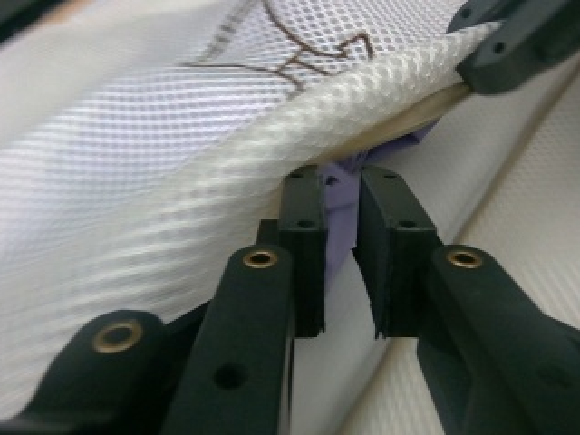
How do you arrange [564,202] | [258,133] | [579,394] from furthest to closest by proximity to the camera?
[564,202] > [258,133] > [579,394]

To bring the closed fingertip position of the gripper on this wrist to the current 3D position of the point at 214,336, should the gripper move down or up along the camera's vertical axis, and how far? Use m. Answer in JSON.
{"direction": "down", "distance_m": 0.019}

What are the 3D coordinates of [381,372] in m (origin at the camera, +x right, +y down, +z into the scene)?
(0.035, 0.060, 0.149)

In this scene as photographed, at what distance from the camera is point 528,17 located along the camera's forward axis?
96mm

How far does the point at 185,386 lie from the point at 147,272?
0.062m

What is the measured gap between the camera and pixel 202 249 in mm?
100

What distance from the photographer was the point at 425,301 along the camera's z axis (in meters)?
0.067

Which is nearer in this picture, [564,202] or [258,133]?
[258,133]

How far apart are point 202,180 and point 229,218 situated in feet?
0.037

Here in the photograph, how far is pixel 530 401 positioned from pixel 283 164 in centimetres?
7.0

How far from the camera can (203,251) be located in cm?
10.0

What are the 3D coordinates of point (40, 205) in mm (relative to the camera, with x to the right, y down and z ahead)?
(-93, -4, 152)

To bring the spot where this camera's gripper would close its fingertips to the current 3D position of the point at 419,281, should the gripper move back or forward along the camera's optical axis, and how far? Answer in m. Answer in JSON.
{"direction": "back", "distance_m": 0.039}

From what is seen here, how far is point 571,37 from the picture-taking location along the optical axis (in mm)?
94

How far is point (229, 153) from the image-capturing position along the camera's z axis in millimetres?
96

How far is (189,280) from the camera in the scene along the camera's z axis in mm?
102

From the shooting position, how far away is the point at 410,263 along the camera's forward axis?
0.223 ft

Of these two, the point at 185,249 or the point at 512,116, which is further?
the point at 512,116

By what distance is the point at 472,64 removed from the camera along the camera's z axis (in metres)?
0.103

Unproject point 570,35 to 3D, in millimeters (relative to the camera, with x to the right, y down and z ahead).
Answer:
(70, -46, 94)

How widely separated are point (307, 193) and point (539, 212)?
0.475 feet

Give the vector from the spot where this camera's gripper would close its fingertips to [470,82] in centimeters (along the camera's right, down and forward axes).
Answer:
(4.2, -3.5, 0.5)

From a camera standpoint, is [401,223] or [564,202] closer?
[401,223]

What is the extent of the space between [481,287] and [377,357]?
10.8 cm

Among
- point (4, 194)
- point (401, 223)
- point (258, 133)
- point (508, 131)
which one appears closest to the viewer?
point (401, 223)

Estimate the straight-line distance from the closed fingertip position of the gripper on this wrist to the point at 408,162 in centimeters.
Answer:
11.2
